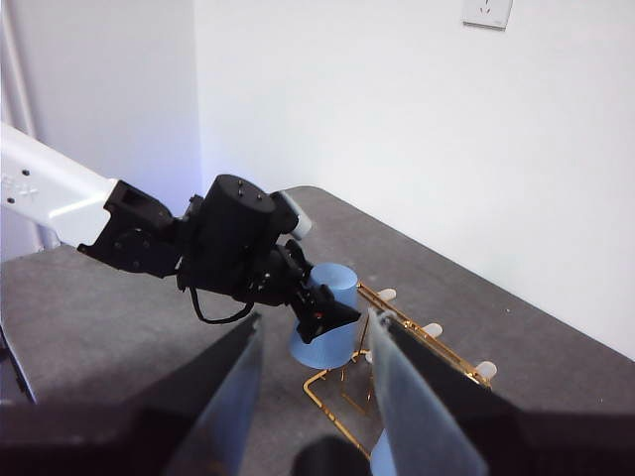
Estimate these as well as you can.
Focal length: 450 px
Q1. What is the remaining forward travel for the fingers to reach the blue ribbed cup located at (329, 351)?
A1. 33.2 cm in the pointing direction.

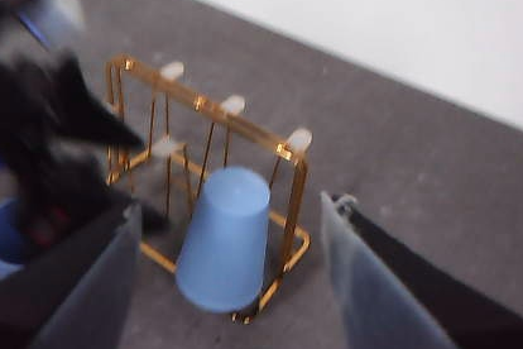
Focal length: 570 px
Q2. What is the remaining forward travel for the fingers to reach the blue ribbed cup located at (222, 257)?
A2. 28.4 cm in the pointing direction.

